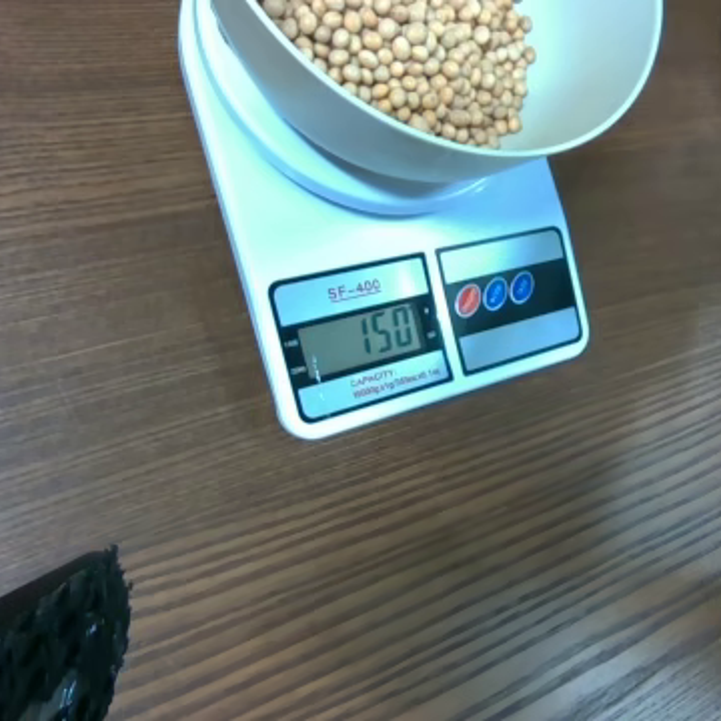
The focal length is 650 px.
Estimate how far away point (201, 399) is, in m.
0.247
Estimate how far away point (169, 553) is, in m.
0.235
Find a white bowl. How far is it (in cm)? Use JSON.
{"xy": [595, 37], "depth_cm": 25.8}
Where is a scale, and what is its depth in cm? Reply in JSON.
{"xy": [413, 281], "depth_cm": 27.0}
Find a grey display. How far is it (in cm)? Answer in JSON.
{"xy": [373, 337], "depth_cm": 26.2}
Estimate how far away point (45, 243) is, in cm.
23.3
